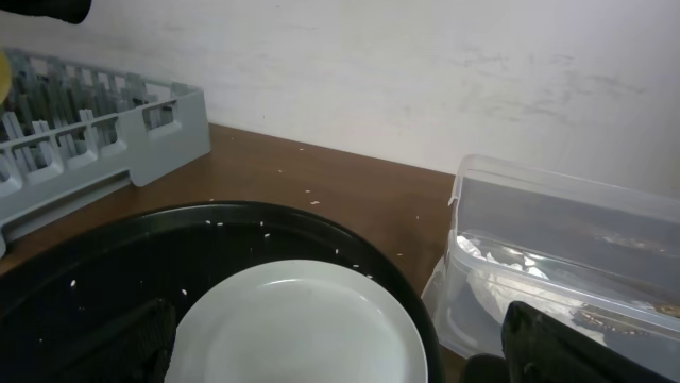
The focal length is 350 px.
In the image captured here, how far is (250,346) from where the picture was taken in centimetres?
26.8

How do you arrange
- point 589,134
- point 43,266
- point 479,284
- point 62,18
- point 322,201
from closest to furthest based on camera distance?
1. point 479,284
2. point 62,18
3. point 43,266
4. point 322,201
5. point 589,134

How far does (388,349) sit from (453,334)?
0.065 m

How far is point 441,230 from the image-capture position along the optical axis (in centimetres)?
45.1

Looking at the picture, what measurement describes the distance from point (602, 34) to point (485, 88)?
15.8 cm

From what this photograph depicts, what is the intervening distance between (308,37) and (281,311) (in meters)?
0.457

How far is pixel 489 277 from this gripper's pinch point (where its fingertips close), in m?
0.176

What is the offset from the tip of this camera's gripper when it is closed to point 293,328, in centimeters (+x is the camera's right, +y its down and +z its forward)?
(-3.6, 8.0, 19.1)

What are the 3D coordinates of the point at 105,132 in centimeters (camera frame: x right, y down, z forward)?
(-27.8, -7.0, 41.1)

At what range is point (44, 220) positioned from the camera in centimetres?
37.1

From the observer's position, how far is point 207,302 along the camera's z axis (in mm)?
280

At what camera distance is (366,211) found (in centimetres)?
47.4

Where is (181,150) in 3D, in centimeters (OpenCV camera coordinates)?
(-23.7, -6.1, 52.3)

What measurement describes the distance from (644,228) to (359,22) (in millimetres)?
457

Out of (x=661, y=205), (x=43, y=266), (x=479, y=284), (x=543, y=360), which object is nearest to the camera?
(x=543, y=360)

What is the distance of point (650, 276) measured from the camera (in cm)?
36.6

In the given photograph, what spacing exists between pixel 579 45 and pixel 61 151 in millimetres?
664

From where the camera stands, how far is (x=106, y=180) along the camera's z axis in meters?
0.425

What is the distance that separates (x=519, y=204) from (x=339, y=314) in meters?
0.233

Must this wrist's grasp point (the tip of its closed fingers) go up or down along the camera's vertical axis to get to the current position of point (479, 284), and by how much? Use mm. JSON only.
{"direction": "down", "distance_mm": 32}

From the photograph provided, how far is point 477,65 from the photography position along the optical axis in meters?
0.525

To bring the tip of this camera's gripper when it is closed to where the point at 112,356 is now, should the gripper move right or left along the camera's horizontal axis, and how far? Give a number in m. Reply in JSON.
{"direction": "left", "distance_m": 0.045}

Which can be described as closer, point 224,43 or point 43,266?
point 43,266

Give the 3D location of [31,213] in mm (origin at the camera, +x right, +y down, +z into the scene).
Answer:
(-315, 24, 352)

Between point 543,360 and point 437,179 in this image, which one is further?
point 437,179

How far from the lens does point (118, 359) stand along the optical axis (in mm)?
71
